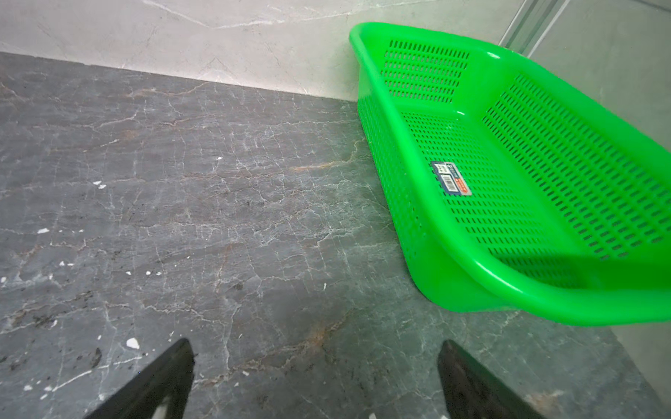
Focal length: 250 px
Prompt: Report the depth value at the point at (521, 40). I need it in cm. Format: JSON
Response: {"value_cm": 37.1}

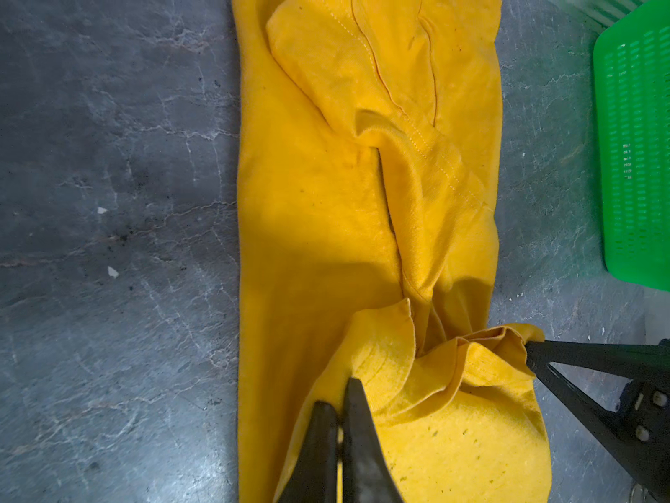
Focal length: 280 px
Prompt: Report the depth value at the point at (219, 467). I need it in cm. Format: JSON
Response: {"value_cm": 14.4}

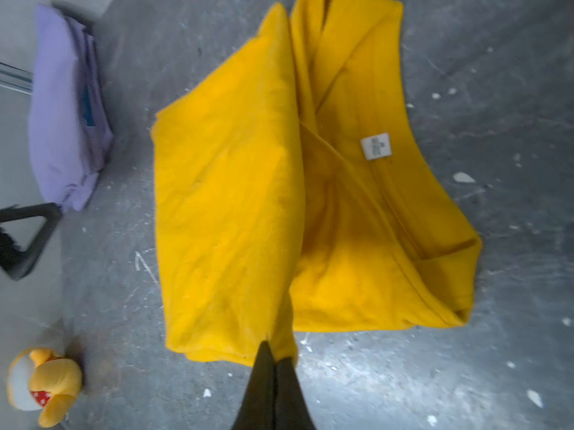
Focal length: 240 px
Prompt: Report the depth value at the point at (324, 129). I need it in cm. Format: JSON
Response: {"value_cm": 16.7}

